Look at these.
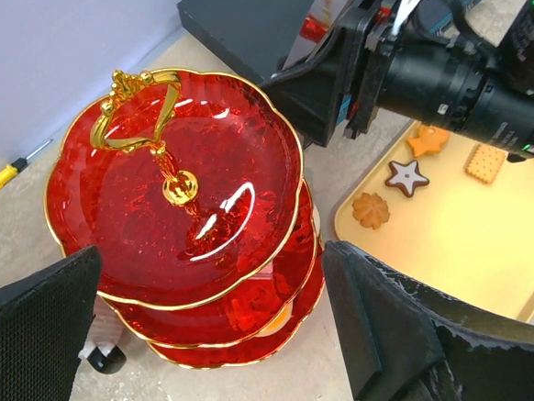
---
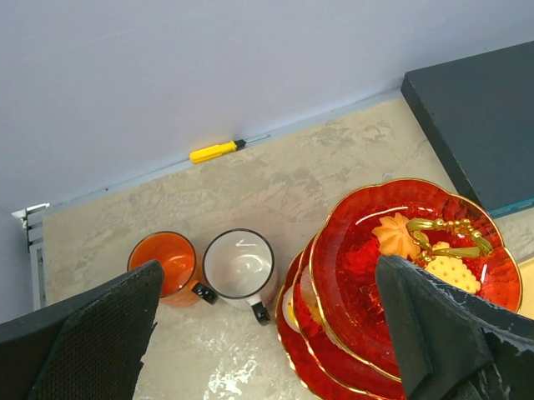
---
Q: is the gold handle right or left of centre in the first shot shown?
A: Left
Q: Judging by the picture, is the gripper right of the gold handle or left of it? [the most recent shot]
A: Left
